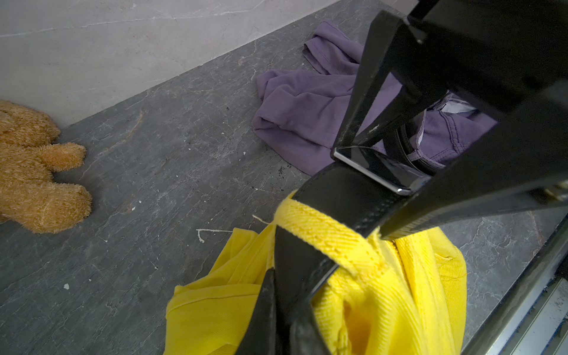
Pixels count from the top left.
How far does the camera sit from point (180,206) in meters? 0.351 meters
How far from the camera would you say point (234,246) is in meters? 0.305 meters
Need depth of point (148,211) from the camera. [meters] 0.349 meters
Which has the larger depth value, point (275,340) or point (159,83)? point (159,83)
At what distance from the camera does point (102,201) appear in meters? 0.361 meters
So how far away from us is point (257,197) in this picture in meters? 0.354 meters
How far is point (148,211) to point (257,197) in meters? 0.193 meters
